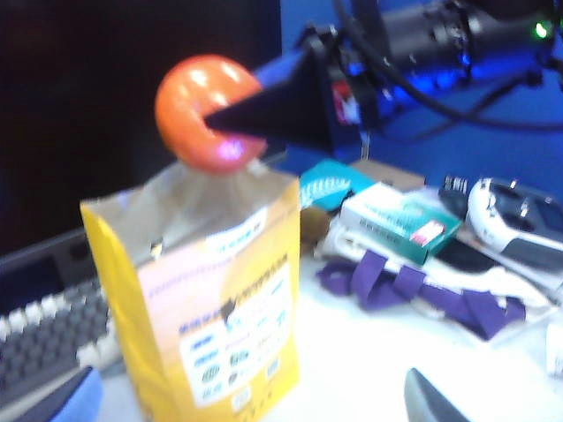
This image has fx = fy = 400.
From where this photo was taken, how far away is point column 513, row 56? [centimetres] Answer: approximately 23 cm
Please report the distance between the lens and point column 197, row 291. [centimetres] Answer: approximately 28 cm
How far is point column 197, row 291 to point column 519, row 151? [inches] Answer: approximately 27 in
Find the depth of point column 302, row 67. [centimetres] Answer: approximately 22 cm
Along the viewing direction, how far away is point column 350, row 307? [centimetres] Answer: approximately 58 cm
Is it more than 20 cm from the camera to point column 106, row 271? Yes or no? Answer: yes
